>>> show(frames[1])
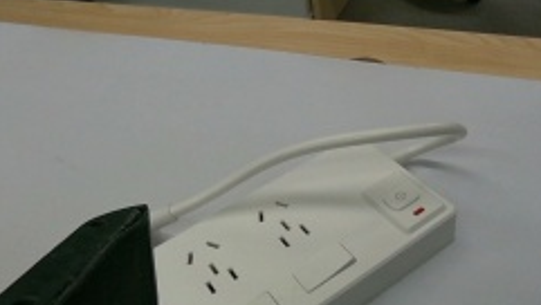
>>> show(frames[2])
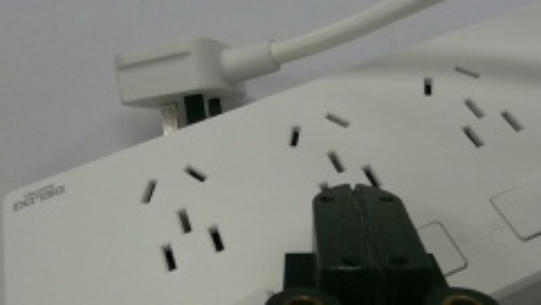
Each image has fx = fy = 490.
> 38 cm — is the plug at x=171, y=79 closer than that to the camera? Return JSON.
{"answer": true}
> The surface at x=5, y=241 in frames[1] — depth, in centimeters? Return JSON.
{"answer_cm": 32.3}
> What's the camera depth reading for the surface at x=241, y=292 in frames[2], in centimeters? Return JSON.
{"answer_cm": 11.3}
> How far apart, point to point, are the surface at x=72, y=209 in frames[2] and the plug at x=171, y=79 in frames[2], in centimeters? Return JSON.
{"answer_cm": 4.9}
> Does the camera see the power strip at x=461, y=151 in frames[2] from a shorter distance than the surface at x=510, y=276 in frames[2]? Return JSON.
{"answer": false}
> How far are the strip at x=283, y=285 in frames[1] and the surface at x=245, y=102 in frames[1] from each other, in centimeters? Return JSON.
{"answer_cm": 19.4}
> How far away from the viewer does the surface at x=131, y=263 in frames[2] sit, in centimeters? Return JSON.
{"answer_cm": 12.4}
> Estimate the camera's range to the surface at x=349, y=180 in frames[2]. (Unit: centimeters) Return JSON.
{"answer_cm": 12.9}
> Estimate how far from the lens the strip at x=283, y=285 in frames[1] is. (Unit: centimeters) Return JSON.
{"answer_cm": 23.0}
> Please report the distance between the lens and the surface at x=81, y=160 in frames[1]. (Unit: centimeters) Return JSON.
{"answer_cm": 37.3}
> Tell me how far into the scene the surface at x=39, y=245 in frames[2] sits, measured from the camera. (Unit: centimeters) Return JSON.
{"answer_cm": 13.2}
